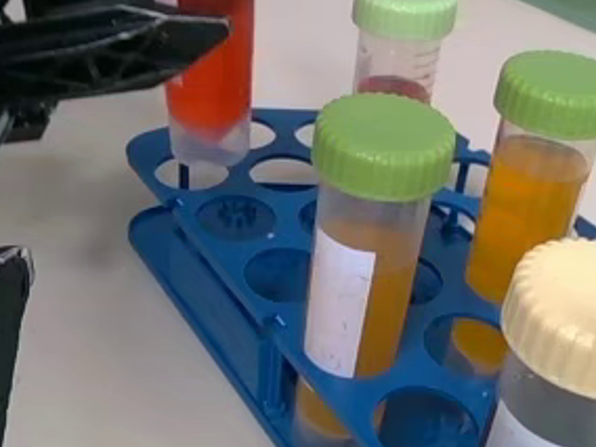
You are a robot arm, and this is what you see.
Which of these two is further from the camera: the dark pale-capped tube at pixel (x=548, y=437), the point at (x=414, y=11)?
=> point at (x=414, y=11)
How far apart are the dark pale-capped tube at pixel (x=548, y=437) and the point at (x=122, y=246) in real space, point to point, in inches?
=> 8.6
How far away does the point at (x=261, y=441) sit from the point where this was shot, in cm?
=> 26.8
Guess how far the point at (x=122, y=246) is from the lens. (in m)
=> 0.344
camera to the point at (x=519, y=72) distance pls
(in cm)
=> 23.6
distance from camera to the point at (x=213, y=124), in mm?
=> 284
